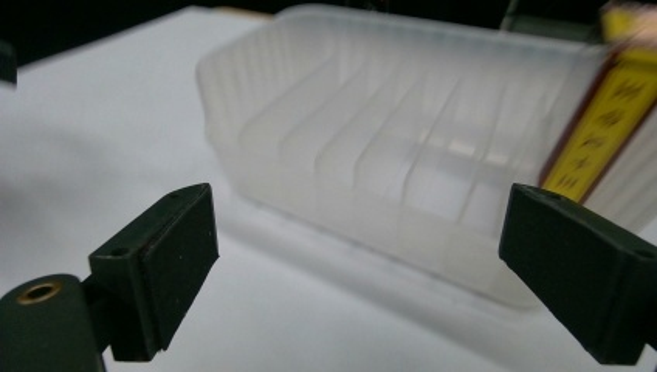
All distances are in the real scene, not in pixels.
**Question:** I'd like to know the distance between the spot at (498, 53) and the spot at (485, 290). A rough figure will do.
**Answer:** about 154 mm

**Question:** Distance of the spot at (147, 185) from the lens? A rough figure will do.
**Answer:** about 257 mm

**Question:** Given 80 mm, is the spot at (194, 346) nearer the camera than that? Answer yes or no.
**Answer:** no

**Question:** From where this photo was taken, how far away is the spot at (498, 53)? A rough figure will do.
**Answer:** about 223 mm

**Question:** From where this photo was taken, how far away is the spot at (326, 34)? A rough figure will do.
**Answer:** about 272 mm

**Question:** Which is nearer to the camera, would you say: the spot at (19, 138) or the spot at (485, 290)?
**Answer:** the spot at (485, 290)

